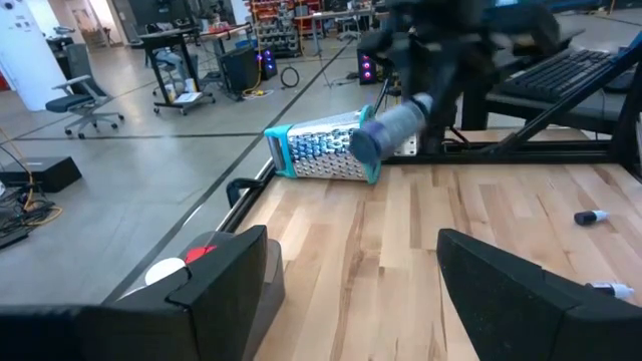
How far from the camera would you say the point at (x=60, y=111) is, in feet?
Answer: 11.8 feet.
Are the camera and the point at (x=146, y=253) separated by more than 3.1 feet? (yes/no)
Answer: Yes.
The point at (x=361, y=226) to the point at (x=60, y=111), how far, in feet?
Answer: 14.2 feet.
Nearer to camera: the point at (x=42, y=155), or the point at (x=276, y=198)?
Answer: The point at (x=276, y=198).
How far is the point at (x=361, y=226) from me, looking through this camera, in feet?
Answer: 1.9 feet.
